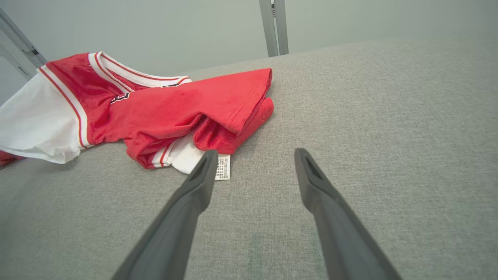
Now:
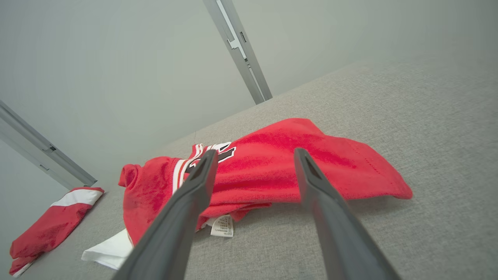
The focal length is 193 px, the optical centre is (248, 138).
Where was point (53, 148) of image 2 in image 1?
[36, 52]
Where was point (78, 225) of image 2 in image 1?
hidden
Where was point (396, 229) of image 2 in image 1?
[412, 216]
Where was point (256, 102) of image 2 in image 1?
[269, 54]
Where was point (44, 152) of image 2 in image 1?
[24, 54]
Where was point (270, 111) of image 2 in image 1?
[291, 66]
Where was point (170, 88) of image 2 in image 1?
[179, 14]
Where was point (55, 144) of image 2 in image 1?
[38, 48]
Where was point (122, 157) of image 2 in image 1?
hidden
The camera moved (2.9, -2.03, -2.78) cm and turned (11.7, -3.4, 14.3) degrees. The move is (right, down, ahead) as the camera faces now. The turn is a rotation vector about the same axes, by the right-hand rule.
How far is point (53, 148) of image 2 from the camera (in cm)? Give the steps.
Same point in image 1: (36, 52)
Lens distortion: too large to triangulate
Depth by eye ~ 88.5 cm
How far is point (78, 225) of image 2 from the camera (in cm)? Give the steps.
Same point in image 1: hidden, so can't triangulate
Depth by eye ~ 39.4 cm
